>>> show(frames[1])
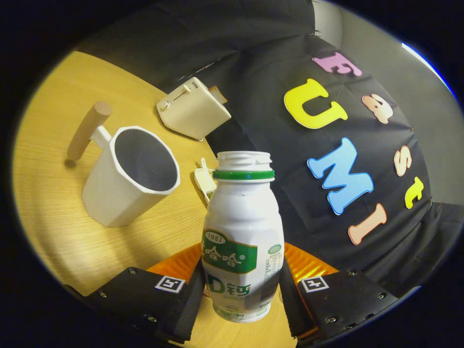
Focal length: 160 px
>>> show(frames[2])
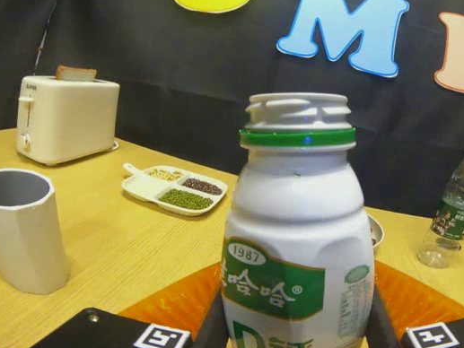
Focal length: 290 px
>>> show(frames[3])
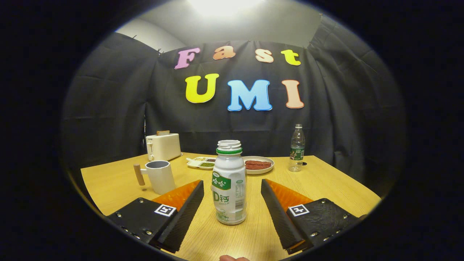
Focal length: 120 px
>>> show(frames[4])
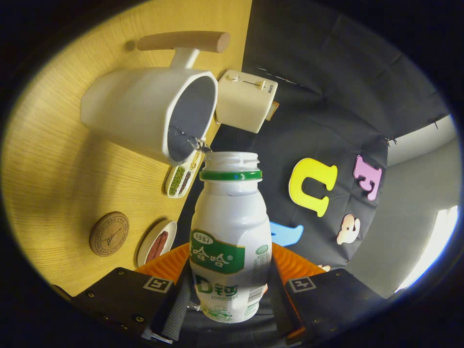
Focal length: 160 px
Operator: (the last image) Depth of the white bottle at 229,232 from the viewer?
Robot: About 8.1 centimetres
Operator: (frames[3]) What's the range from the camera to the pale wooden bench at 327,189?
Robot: About 25.4 centimetres
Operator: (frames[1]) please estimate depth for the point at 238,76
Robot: About 73.3 centimetres
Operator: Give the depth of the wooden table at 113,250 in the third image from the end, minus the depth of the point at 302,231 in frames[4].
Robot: -42.9 centimetres
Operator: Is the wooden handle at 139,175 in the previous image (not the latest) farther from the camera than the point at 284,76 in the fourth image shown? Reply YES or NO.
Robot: NO
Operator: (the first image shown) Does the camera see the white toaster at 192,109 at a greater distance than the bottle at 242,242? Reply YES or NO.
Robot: YES
